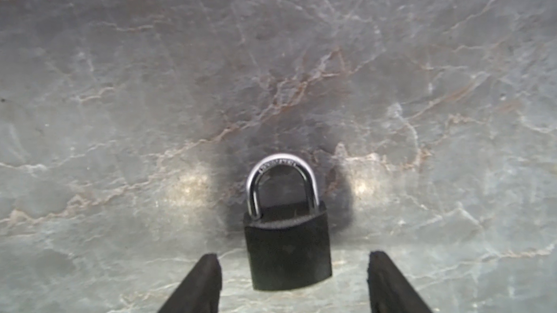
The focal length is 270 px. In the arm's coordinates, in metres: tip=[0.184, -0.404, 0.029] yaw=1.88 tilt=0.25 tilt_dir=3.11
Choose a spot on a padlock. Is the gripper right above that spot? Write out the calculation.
Padlock: at (288, 241)
Going straight down, the gripper lands at: (286, 262)
Error right in the image ≈ 0.001 m
Error up in the image ≈ 0.008 m
Image right, in the arm's axes = (cos(yaw), sin(yaw)) = (cos(1.88), sin(1.88)) = (-0.304, 0.953)
Image up, in the arm's axes = (-sin(yaw), cos(yaw)) = (-0.953, -0.304)
Move = error right × image right + error up × image up = 0.001 × (-0.304, 0.953) + 0.008 × (-0.953, -0.304) = (-0.008, -0.001) m
Goal = tip + move = (0.184, -0.404) + (-0.008, -0.001) = (0.176, -0.405) m
Distance to move = √((-0.008)² + (-0.001)²) = 0.008 m
Lined up (within 0.02 m)? 0.008 < 0.02, so yes
